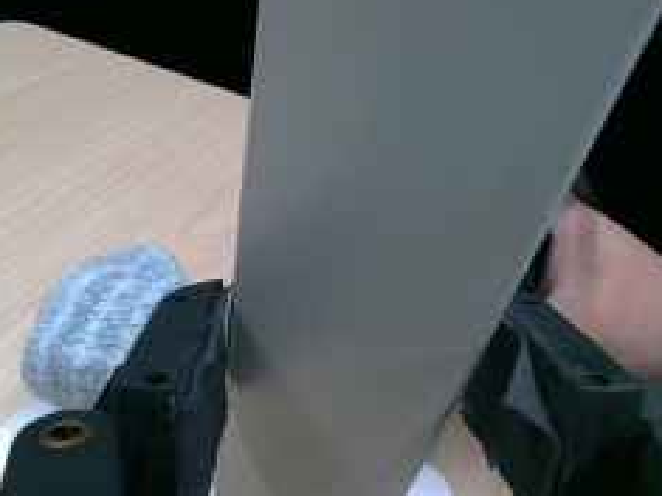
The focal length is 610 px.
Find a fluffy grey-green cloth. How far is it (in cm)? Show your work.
Position in the image: (94, 314)
Edge pixels: (35, 394), (149, 247)
Apparent size = √((149 − 35)² + (394 − 247)²) = 186 px
True size ≈ 7.4 cm
Depth = focal length × true size ÷ apparent size = 610 × 7.4 ÷ 186 = 24.3 cm
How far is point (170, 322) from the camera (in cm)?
9.0
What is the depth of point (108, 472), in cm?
6.2
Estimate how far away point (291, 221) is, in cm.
7.8
